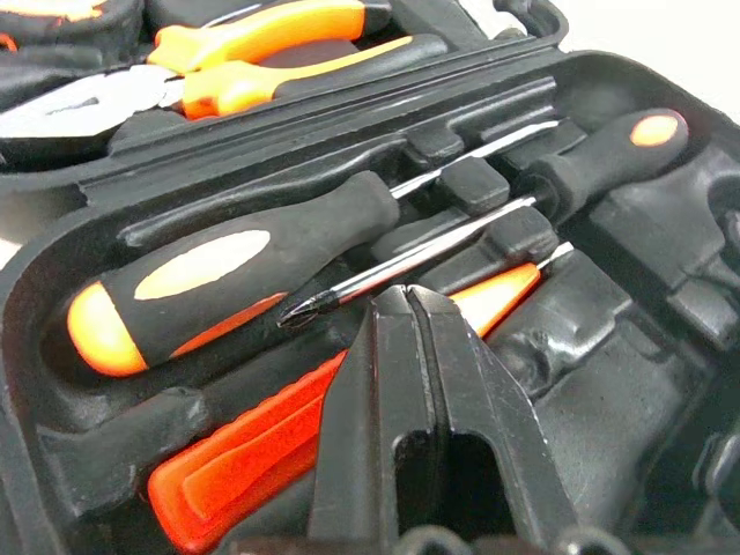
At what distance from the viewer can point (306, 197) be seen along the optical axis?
0.402ft

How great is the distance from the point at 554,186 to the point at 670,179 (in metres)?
0.049

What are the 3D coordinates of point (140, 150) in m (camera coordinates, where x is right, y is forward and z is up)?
(-0.054, 0.107, 0.031)

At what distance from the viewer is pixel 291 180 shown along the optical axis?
0.391ft

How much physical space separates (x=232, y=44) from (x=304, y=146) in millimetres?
54

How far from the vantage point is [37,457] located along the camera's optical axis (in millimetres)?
72

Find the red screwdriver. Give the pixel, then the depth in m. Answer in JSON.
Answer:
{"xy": [278, 445], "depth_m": 0.083}

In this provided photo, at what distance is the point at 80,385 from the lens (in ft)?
0.301

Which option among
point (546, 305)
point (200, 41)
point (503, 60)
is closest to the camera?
point (546, 305)

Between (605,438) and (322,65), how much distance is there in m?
0.133

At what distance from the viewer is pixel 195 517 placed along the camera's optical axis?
7.5 cm

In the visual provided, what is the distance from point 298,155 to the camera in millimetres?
120

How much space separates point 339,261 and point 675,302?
10.0 centimetres

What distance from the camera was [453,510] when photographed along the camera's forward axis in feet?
0.204

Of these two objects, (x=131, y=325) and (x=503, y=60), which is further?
(x=503, y=60)

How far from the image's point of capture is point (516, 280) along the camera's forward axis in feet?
0.383

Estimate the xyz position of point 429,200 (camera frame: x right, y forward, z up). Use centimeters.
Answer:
(1.8, 13.8, 2.4)

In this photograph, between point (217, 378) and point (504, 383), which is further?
point (217, 378)
